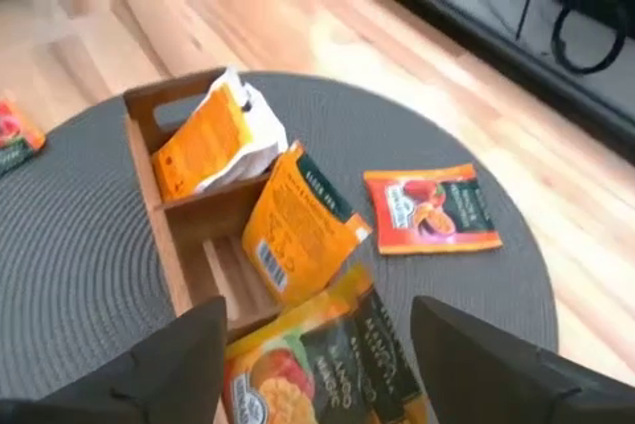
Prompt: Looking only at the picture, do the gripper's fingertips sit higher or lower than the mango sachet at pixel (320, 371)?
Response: higher

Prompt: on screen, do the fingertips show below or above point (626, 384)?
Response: above

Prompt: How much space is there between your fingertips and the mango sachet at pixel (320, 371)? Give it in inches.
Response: roughly 2.3 inches

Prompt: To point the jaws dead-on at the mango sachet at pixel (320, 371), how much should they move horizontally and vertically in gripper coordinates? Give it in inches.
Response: right 0.1 inches; down 1.8 inches

